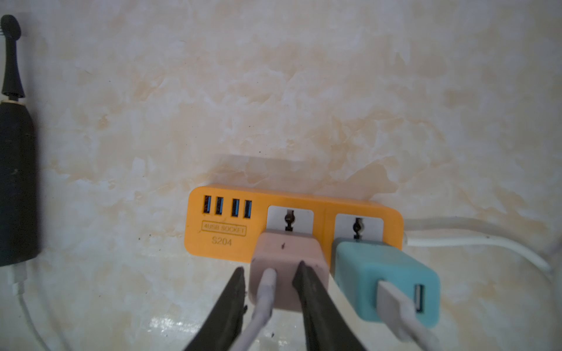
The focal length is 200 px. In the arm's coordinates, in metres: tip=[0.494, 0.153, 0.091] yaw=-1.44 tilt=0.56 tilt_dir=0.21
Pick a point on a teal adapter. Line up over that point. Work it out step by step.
Teal adapter: pixel (385, 273)
Where the gripper would land: (275, 280)
Gap right in the picture ~ 0.056 m
Gap up in the picture ~ 0.001 m
Picture right, in the arm's axes = (cos(yaw), sin(yaw)) = (cos(-1.44), sin(-1.44)) = (0.130, -0.991)
Picture up, in the arm's axes = (-sin(yaw), cos(yaw)) = (0.991, 0.130)
Move = gap right * picture right + gap up * picture up = 0.056 * (0.130, -0.991) + 0.001 * (0.991, 0.130) = (0.008, -0.055) m
Goal = tip + move = (0.494, 0.153) + (0.008, -0.055) = (0.502, 0.098) m
Length of the move = sqrt(0.008**2 + (-0.055)**2) = 0.056 m
Lined up before moving (within 0.02 m)? 0.056 >= 0.02, so no
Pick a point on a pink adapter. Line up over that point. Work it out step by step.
Pink adapter: pixel (286, 249)
Where the gripper would land: (275, 280)
Gap right in the picture ~ 0.005 m
Gap up in the picture ~ 0.009 m
Picture right, in the arm's axes = (cos(yaw), sin(yaw)) = (cos(-1.44), sin(-1.44)) = (0.130, -0.991)
Picture up, in the arm's axes = (-sin(yaw), cos(yaw)) = (0.991, 0.130)
Move = gap right * picture right + gap up * picture up = 0.005 * (0.130, -0.991) + 0.009 * (0.991, 0.130) = (0.010, -0.004) m
Goal = tip + move = (0.494, 0.153) + (0.010, -0.004) = (0.504, 0.149) m
Length of the move = sqrt(0.010**2 + (-0.004)**2) = 0.011 m
Lined up before moving (within 0.02 m)? 0.011 < 0.02, so yes
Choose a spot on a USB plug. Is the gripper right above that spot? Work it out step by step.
USB plug: pixel (267, 280)
Where the gripper would land: (275, 280)
Gap right in the picture ~ -0.004 m
Gap up in the picture ~ 0.003 m
Picture right, in the arm's axes = (cos(yaw), sin(yaw)) = (cos(-1.44), sin(-1.44)) = (0.130, -0.991)
Picture up, in the arm's axes = (-sin(yaw), cos(yaw)) = (0.991, 0.130)
Move = gap right * picture right + gap up * picture up = -0.004 * (0.130, -0.991) + 0.003 * (0.991, 0.130) = (0.002, 0.004) m
Goal = tip + move = (0.494, 0.153) + (0.002, 0.004) = (0.496, 0.157) m
Length of the move = sqrt(0.002**2 + 0.004**2) = 0.004 m
Lined up (within 0.02 m)? 0.004 < 0.02, so yes
